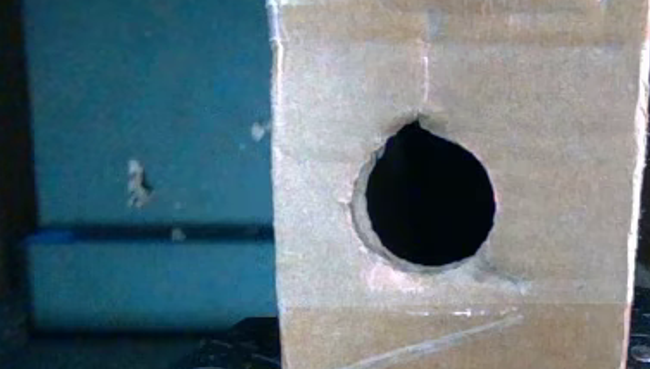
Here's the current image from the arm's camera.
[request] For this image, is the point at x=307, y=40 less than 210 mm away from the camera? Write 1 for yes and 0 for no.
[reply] 1
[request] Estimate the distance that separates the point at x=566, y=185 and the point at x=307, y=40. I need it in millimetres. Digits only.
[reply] 37
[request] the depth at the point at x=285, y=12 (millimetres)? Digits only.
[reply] 97
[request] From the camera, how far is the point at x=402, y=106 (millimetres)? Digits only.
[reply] 96
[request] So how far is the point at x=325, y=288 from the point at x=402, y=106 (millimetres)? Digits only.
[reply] 27
